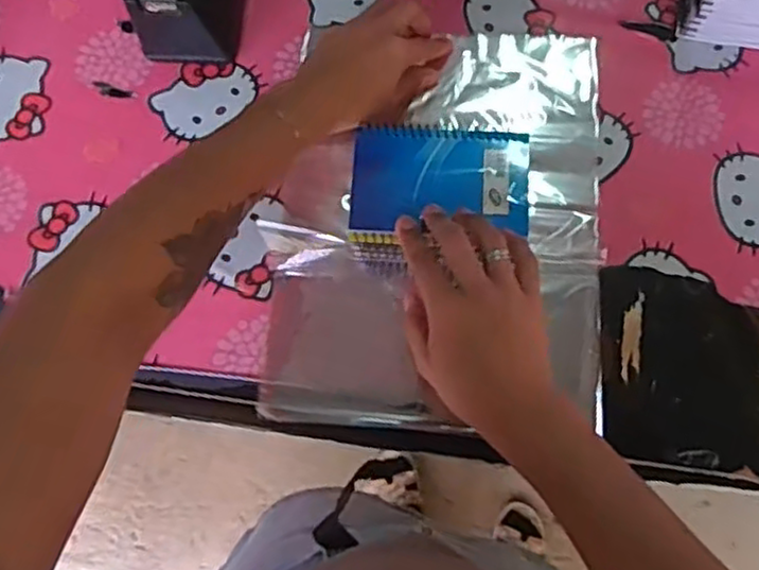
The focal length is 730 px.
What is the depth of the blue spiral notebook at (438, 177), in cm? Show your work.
Edges: (350, 184), (528, 184)
Actual size ≈ 13.3 cm
Apparent size = 528 − 350 = 178 px
Distance = focal length × actual size ÷ apparent size = 730 × 13.3 ÷ 178 = 54.5 cm
